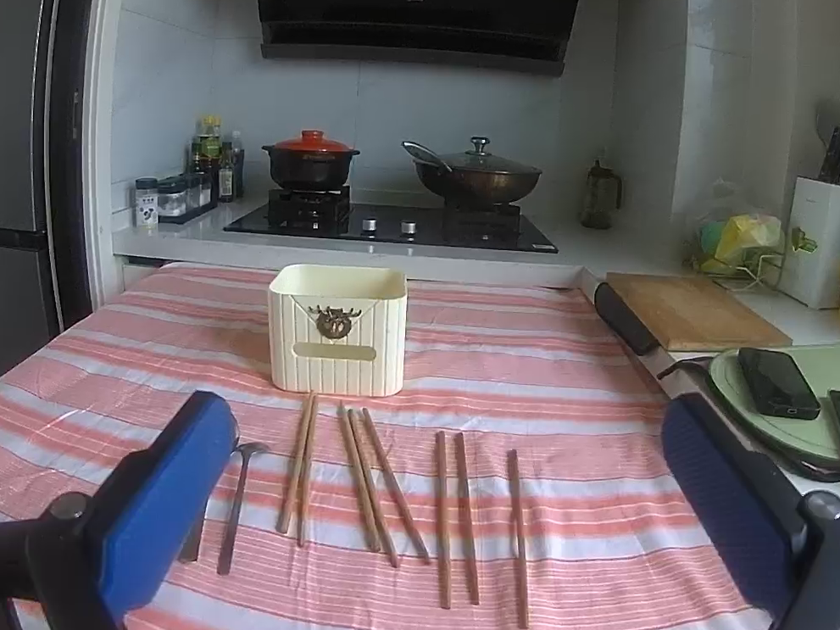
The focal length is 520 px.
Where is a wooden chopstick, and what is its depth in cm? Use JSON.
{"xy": [381, 454], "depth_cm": 48.9}
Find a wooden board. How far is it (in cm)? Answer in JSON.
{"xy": [687, 313], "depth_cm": 73.6}
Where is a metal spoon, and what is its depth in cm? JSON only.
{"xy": [249, 447], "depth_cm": 46.8}
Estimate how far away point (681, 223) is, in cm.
112.9
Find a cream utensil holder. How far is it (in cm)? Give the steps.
Pixel: (338, 320)
Edge pixels: (268, 327), (404, 333)
Apparent size = sqrt((404 - 268)**2 + (333 - 327)**2) = 136 px
Actual size ~ 15.9 cm
Distance from the camera = focal length * actual size / apparent size = 520 * 15.9 / 136 = 60.8 cm
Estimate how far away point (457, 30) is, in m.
1.370
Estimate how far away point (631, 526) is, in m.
0.392
